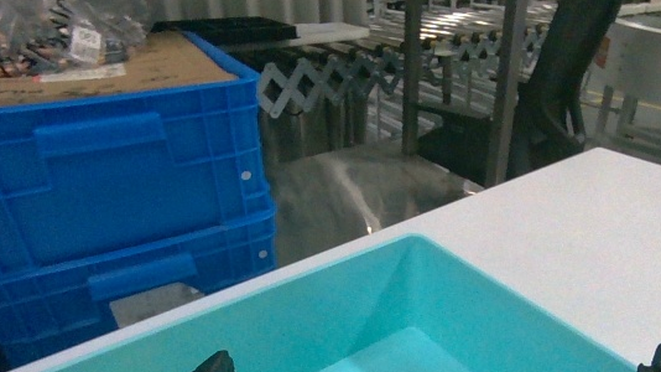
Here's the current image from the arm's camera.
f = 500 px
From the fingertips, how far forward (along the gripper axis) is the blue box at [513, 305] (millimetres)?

217

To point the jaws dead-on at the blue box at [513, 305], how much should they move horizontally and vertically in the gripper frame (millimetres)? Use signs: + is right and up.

(+75, -155)

